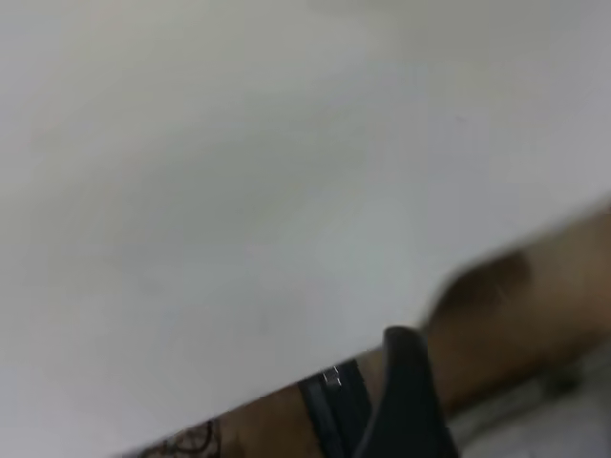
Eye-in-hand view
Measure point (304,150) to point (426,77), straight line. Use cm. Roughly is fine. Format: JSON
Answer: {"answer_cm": 11}
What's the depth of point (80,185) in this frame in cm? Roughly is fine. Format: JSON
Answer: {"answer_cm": 42}
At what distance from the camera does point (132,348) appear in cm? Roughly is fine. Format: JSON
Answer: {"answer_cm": 40}
